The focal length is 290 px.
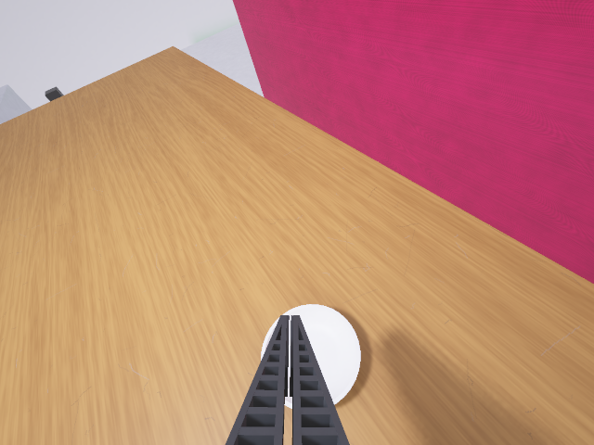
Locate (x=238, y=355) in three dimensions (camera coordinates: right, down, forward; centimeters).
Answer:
(-5.5, 12.5, 26.8)

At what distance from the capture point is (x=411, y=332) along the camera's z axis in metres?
0.247

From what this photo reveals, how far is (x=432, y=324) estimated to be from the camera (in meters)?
0.247

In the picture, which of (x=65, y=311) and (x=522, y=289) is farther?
(x=65, y=311)

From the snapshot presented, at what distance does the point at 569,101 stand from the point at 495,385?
0.442m

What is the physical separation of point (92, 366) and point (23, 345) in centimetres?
11.3

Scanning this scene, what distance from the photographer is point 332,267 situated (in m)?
0.306

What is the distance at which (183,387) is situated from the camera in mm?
261

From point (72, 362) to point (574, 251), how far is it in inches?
31.58

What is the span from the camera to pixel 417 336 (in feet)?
0.799

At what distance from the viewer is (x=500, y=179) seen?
582 millimetres

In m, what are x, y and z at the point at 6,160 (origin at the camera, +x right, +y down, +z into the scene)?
(-0.720, -0.153, 0.709)

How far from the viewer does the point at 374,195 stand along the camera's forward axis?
0.358 meters

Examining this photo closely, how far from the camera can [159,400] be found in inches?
10.16

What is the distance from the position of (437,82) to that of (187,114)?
0.533 metres

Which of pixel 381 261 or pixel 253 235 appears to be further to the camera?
pixel 253 235
